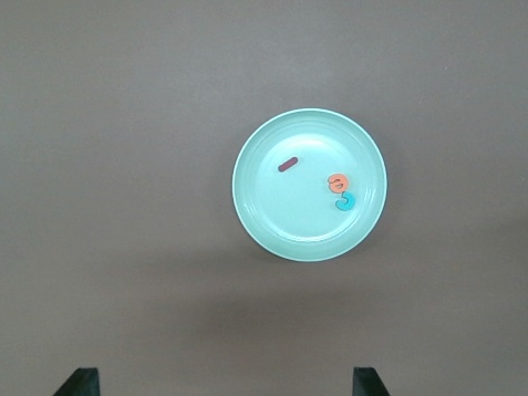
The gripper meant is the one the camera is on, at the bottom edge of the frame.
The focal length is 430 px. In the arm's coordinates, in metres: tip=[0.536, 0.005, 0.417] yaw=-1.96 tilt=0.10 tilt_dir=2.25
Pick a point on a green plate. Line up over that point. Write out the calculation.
Green plate: pixel (279, 211)
Going straight down, the gripper lands at: (262, 207)
Offset right in the picture ≈ 0.023 m
Offset up in the picture ≈ -0.007 m
Picture right, in the arm's axes = (cos(yaw), sin(yaw)) = (cos(-1.96), sin(-1.96)) = (-0.379, -0.925)
Picture up, in the arm's axes = (-sin(yaw), cos(yaw)) = (0.925, -0.379)
Move = offset right × picture right + offset up × picture up = 0.023 × (-0.379, -0.925) + (-0.007) × (0.925, -0.379) = (-0.015, -0.019) m
Goal = tip + move = (0.536, 0.005) + (-0.015, -0.019) = (0.521, -0.014) m
Length of the move = √((-0.015)² + (-0.019)²) = 0.024 m
Lined up to begin with (within 0.02 m)? 0.024 ≥ 0.02, so no
